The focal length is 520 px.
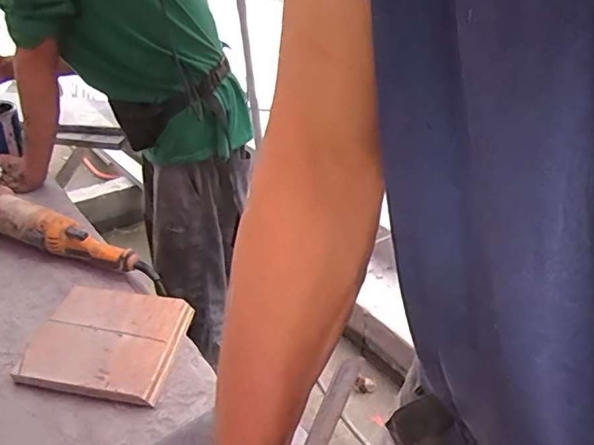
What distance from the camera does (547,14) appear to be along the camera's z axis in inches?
5.84

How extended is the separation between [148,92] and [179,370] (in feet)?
1.75

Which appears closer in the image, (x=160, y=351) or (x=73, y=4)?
(x=160, y=351)

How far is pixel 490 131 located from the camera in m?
0.18

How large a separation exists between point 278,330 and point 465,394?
0.451 feet

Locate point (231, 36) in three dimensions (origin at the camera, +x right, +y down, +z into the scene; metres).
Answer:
(-0.275, -0.779, 2.160)

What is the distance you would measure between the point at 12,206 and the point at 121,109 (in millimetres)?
289

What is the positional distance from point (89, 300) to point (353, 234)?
1.778 ft

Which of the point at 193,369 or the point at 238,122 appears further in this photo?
the point at 238,122

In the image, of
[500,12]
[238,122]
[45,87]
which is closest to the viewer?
[500,12]

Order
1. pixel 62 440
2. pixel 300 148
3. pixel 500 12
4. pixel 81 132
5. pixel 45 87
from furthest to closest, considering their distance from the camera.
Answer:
pixel 81 132
pixel 45 87
pixel 62 440
pixel 300 148
pixel 500 12

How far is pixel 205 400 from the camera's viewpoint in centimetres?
60.8

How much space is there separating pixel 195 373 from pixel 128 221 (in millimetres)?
1870

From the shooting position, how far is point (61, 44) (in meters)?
0.90

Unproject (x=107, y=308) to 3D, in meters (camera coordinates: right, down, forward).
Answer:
(-0.265, 0.121, 0.707)

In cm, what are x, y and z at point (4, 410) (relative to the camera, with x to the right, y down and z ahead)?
(-33.0, 21.3, 56.5)

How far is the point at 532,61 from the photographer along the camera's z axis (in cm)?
15.7

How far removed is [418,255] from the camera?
284mm

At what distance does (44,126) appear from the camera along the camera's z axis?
1.00m

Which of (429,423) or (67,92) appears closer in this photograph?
(429,423)

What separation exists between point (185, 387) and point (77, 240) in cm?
32.6

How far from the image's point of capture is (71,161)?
205.8cm

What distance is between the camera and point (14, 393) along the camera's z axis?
0.59 m
